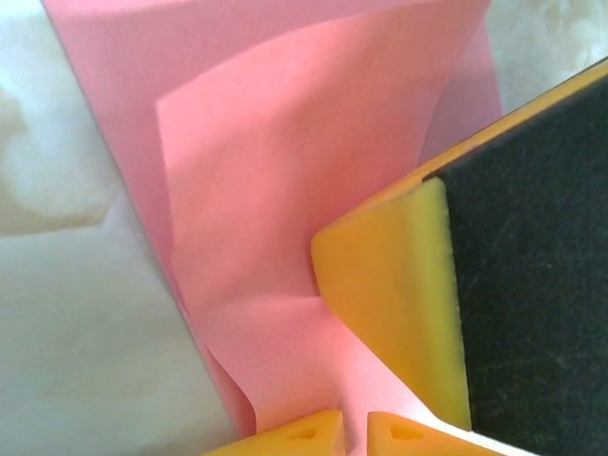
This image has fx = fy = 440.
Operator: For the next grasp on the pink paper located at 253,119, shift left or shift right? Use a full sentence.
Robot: Relative to the end effector, the pink paper located at 253,119 falls on the left.
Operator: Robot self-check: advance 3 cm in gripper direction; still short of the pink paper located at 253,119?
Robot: no
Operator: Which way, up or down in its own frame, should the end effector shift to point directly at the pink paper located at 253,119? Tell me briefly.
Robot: Go up.
